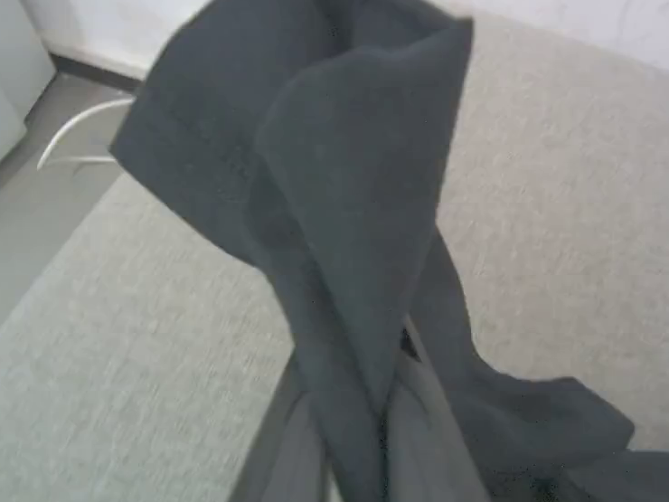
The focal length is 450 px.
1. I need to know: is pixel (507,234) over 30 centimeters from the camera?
no
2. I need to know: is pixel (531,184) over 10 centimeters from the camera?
yes
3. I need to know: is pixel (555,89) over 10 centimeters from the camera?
yes
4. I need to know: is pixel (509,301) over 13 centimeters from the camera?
yes
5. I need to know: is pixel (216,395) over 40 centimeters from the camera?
no
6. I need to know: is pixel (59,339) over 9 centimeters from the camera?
yes
